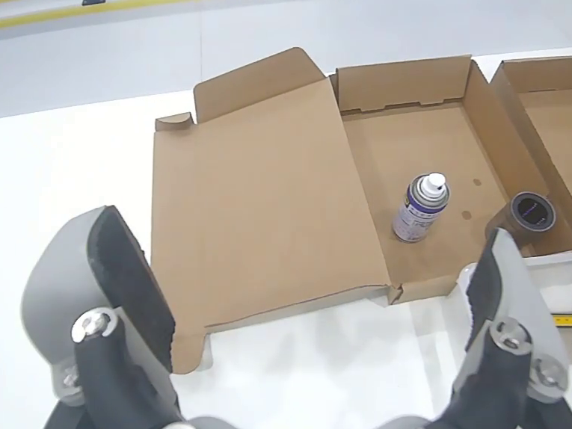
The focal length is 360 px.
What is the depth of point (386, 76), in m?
0.52
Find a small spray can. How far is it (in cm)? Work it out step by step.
Position in the image: (425, 199)
Edge pixels: (405, 198), (438, 215)
Apparent span = sqrt((438 - 405)^2 + (215 - 198)^2) = 37 px
Real span ≈ 3.9 cm
Depth = focal length * real span / apparent span = 360 * 3.9 / 37 = 37.9 cm
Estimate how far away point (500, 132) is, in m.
0.49
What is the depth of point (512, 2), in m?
1.99
